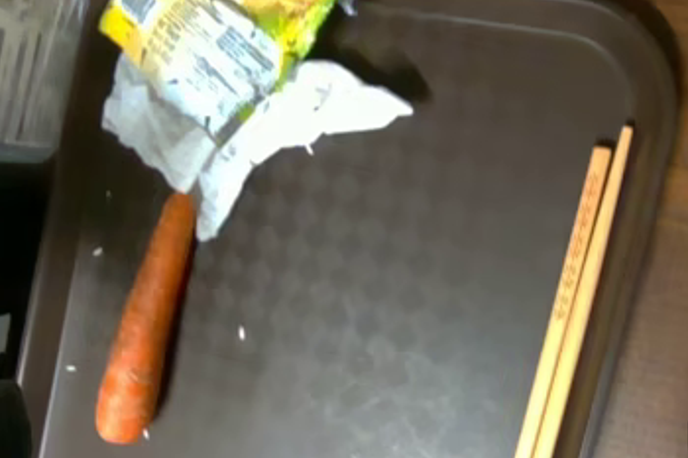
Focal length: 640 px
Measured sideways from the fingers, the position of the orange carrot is 117 mm left.
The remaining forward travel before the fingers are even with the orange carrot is 182 mm.
